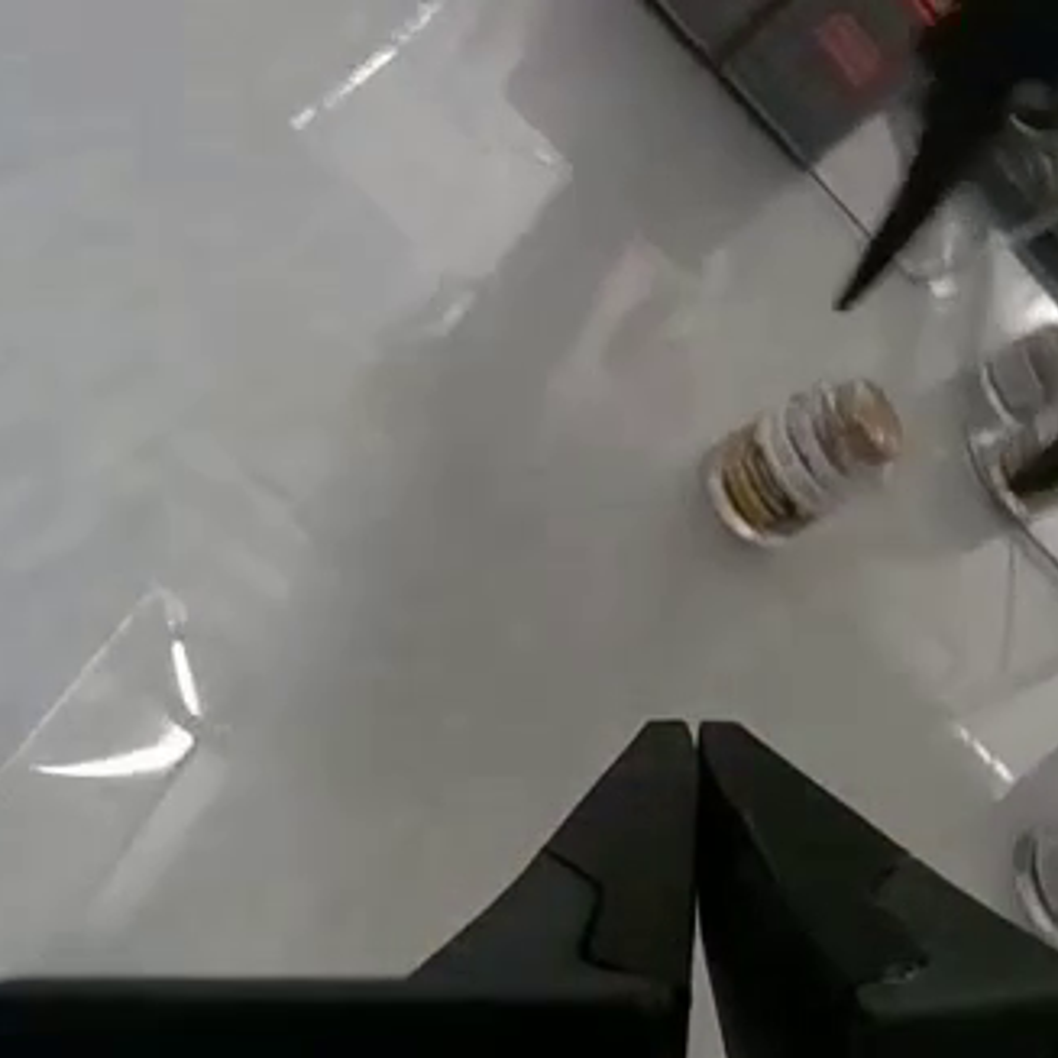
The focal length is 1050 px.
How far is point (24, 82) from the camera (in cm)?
24.7
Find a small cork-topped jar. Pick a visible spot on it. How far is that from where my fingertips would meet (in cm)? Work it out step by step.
Where the fingertips would meet: at (702, 774), depth ≈ 11.0 cm
Small cork-topped jar: at (787, 467), depth ≈ 33.1 cm
Forward = object depth − fingertip depth = 33.1 − 11.0 = 22.1 cm
Right of the fingertips ≈ 4.8 cm
Down from the fingertips ≈ -5.8 cm
Distance = √(forward² + right² + down²) = √(22.1² + 4.8² + (-5.8)²) = 23.3 cm
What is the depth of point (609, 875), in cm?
7.0
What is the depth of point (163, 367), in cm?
24.3
